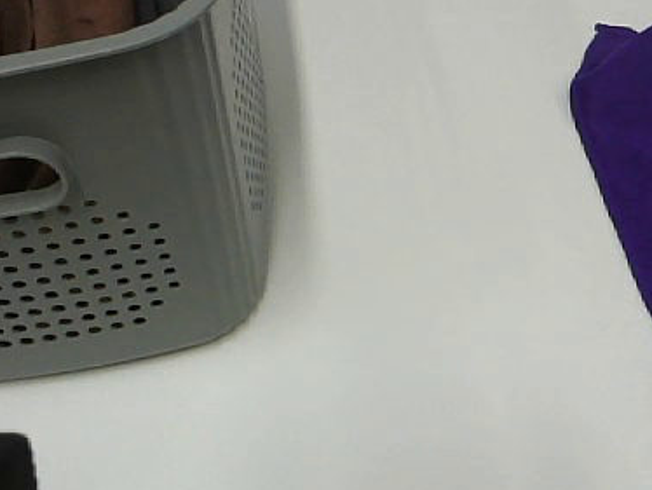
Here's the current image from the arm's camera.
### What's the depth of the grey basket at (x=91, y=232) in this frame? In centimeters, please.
36.6 cm

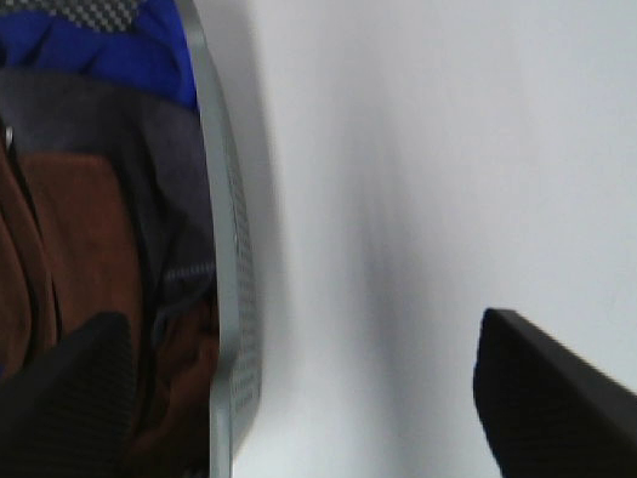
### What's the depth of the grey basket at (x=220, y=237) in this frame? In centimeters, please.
30.7 cm

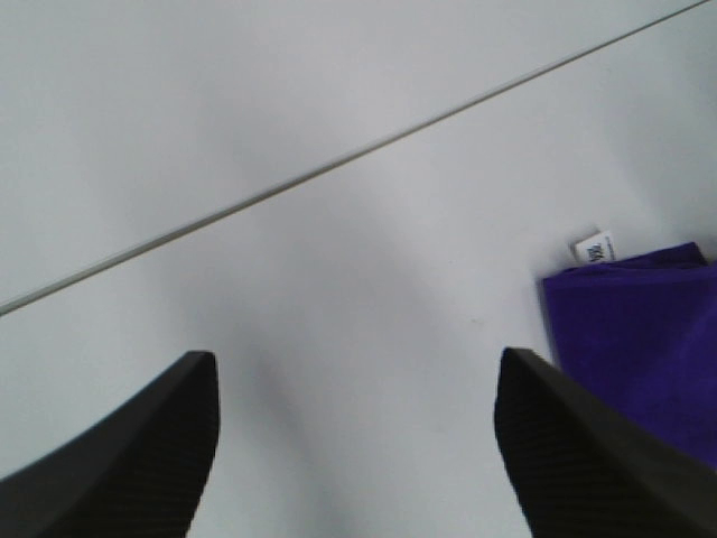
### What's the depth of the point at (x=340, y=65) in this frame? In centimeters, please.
39.3 cm

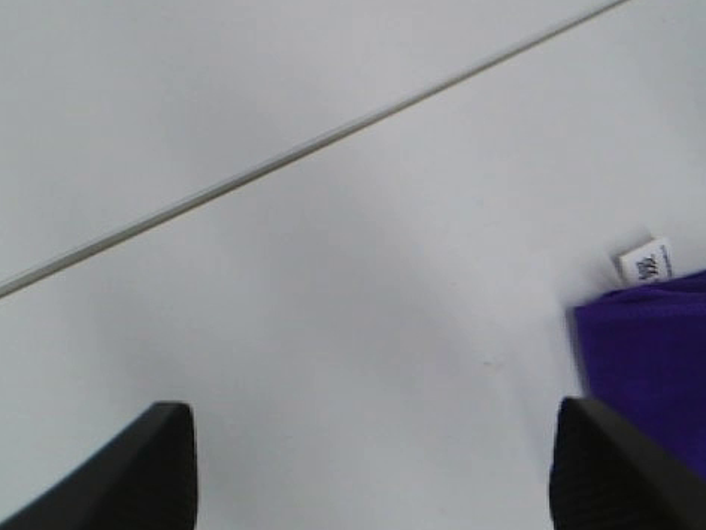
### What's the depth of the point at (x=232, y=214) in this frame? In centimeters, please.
34.9 cm

